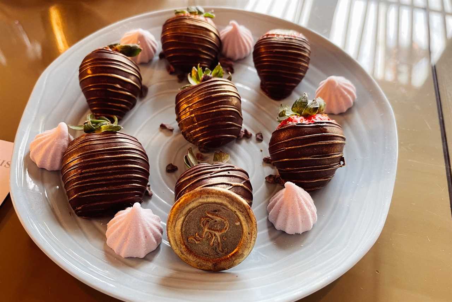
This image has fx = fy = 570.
1. In the real world, how wide is the chocolate covered strawberry at (103, 169)?
About 1.7 inches across.
2. Check whether the width of the gold chocolate medallion at (211, 228) is under 3.8 inches. Write 1 for yes and 0 for no.
1
3. i wonder if the pink meringue cookie at (134, 232) is wider than 0.46 inches
Write 1 for yes and 0 for no.
1
